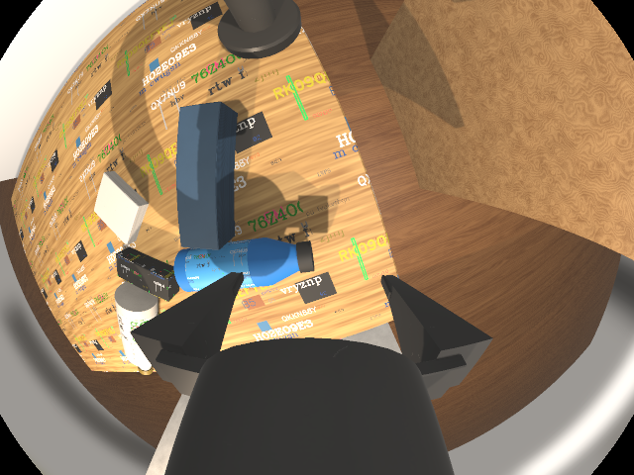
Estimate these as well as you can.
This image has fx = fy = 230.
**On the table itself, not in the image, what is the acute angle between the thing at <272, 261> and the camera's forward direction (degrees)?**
85

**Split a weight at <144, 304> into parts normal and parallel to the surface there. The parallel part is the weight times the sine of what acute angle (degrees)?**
90

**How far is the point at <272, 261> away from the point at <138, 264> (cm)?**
18

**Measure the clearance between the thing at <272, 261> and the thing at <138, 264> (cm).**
3

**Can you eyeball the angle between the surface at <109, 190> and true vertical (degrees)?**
90

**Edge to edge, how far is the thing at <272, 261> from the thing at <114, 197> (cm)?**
8

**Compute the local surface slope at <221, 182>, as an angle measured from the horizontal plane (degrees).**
90

